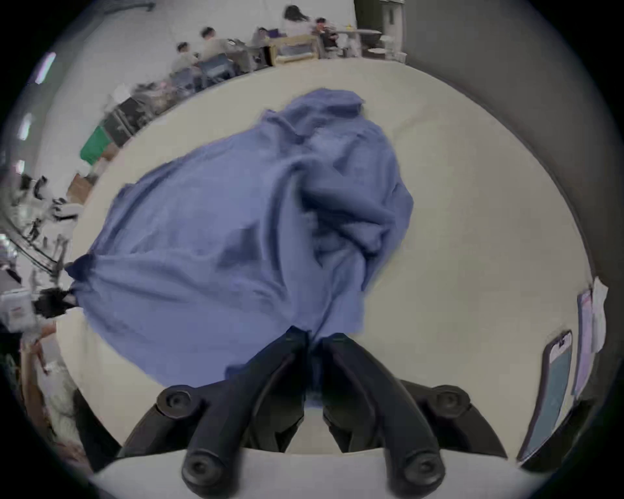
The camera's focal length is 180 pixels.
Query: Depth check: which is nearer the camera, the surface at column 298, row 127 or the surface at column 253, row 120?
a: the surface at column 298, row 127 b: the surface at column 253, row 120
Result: a
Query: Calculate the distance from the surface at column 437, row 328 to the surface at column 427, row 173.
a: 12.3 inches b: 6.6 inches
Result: b
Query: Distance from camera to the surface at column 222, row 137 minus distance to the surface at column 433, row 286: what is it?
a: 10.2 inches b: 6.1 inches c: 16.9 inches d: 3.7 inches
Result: b
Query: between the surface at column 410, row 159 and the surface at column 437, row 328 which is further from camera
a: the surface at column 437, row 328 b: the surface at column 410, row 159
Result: b
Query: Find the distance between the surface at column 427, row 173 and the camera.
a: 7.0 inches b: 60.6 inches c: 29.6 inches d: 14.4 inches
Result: a
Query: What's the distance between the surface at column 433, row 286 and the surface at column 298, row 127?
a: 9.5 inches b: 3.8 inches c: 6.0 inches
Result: a
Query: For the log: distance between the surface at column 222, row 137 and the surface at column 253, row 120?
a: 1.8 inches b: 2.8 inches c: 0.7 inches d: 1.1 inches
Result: b
